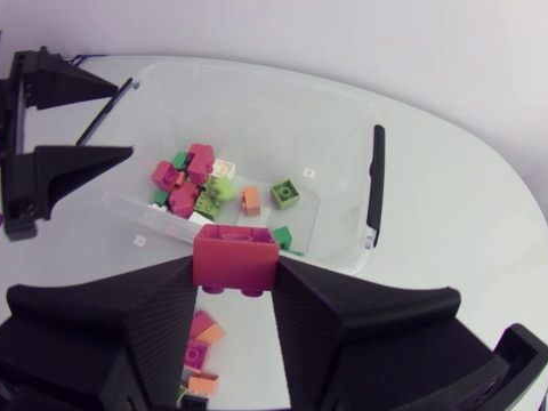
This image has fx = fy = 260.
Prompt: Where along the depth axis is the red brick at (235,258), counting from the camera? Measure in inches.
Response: Roughly 3.6in

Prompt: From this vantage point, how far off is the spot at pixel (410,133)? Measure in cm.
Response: Roughly 46.8cm

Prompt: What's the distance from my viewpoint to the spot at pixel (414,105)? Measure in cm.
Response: Roughly 52.0cm

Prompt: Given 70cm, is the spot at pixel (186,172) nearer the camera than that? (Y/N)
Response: Y

